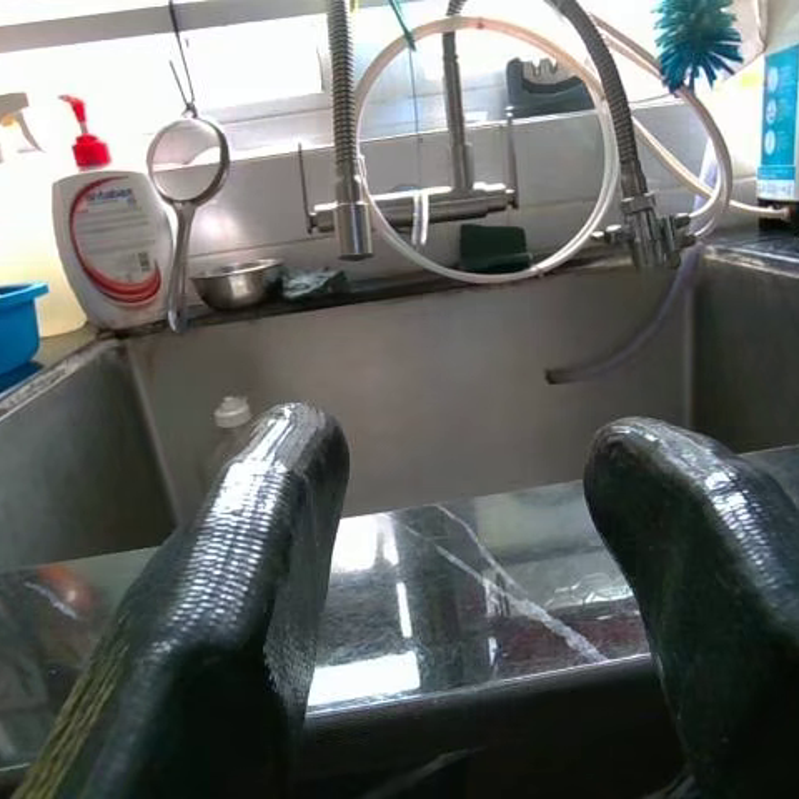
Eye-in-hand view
1. Not the length, the width: how wide is the small steel bowl?
3.8 cm
2. Depth reading at the small steel bowl?
57.7 cm
3. What is the length of the small steel bowl at its widest or tallest, whichever is longer?
7.1 cm
